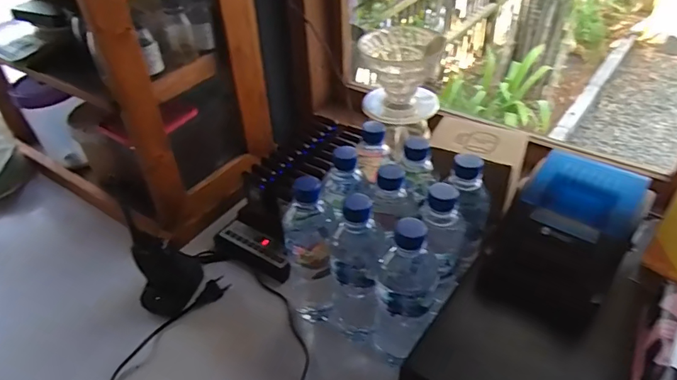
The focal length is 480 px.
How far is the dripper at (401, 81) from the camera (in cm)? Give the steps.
Edges: (401, 25), (401, 125)
Physical span ≈ 14.0 cm
Span in pixels = 125 − 25 = 100 px
Distance = focal length × physical span ÷ span in pixels = 480 × 14.0 ÷ 100 = 67.2 cm
